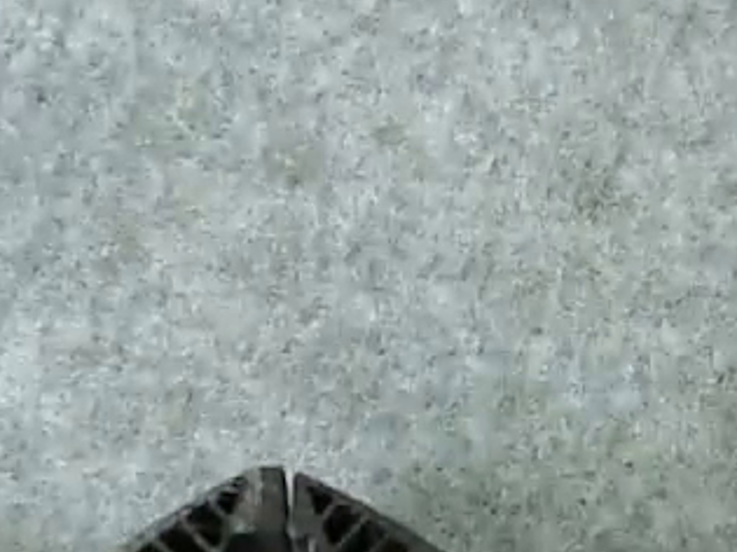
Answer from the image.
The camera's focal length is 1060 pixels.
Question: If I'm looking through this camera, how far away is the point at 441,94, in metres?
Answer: Somewhere near 0.151 metres.

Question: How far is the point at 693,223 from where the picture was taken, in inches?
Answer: 5.7 inches from the camera.

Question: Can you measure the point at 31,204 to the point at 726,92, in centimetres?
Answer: Best guess: 9.8 centimetres.

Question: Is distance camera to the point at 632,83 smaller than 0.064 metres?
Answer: No

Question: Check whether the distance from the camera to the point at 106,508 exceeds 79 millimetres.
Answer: Yes

